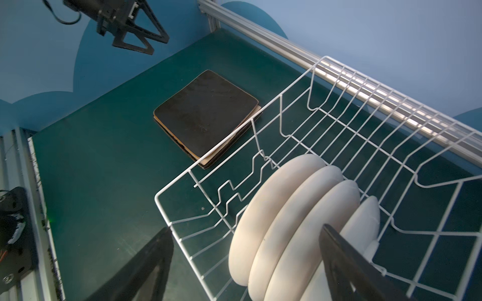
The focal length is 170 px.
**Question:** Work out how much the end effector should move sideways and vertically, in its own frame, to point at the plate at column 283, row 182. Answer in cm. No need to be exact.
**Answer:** 4 right and 3 down

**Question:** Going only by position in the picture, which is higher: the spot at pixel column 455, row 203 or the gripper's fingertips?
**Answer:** the spot at pixel column 455, row 203

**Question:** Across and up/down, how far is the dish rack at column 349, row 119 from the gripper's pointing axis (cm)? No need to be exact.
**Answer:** 27 right and 6 down

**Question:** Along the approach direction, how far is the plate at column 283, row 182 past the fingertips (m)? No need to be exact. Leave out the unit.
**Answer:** 0.08

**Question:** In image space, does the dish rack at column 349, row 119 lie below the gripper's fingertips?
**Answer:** no

